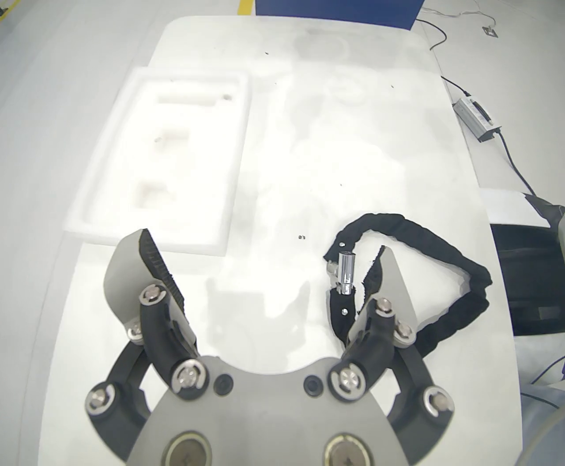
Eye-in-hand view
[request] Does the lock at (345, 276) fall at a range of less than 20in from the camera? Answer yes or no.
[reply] yes
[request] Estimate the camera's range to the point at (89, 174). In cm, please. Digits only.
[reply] 27.5
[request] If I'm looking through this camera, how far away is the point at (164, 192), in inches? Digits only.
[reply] 10.9
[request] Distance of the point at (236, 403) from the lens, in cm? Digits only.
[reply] 5.3
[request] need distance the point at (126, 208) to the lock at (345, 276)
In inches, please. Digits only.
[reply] 11.3
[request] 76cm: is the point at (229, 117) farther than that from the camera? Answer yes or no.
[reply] no
